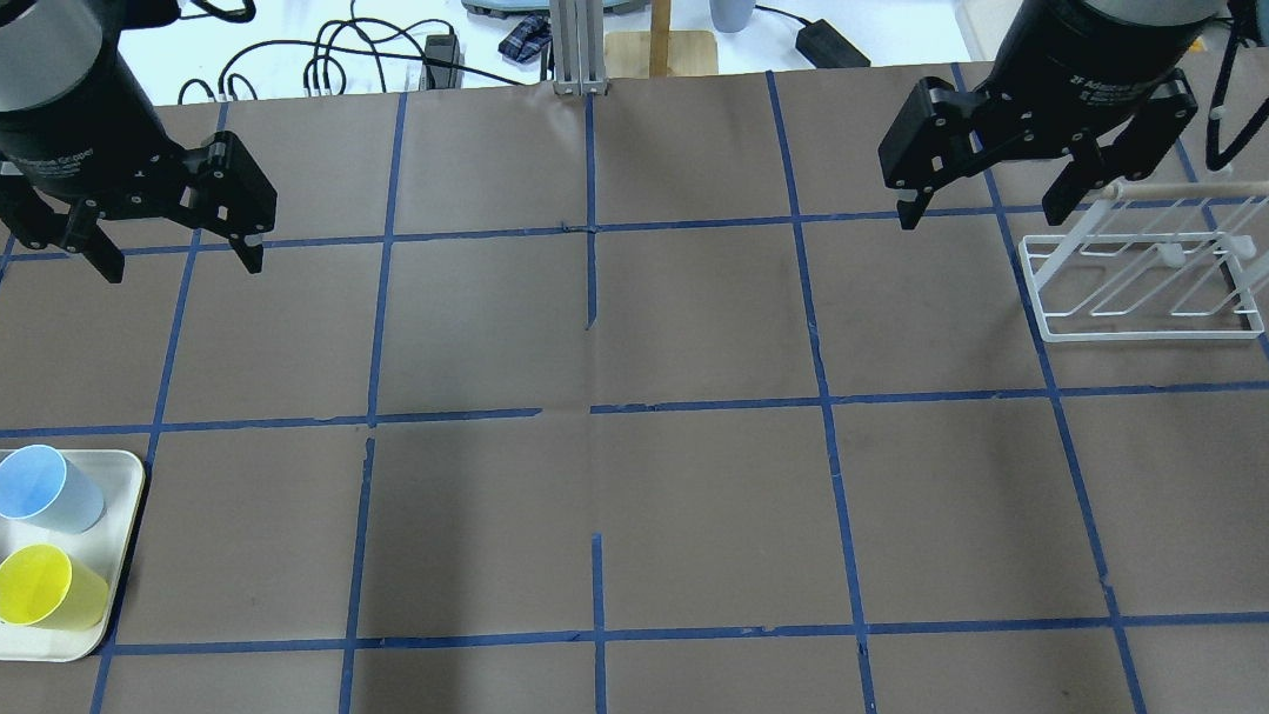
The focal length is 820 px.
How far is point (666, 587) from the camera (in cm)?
80.0
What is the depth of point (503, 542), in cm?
82.9
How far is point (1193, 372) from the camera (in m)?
0.864
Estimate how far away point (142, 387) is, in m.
0.926
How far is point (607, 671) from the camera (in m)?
0.772
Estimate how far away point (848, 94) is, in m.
1.044
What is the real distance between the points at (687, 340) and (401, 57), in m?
0.665
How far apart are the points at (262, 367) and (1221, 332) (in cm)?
104.4
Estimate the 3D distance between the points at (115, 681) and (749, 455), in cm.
66.4
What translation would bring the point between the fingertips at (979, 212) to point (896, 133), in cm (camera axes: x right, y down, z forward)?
-7.3, -3.1, -5.4
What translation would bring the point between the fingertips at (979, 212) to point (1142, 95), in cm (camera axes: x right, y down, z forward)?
1.1, -2.0, -13.4
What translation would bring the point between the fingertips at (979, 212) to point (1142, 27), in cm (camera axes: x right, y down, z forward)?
-0.1, -4.4, -15.1
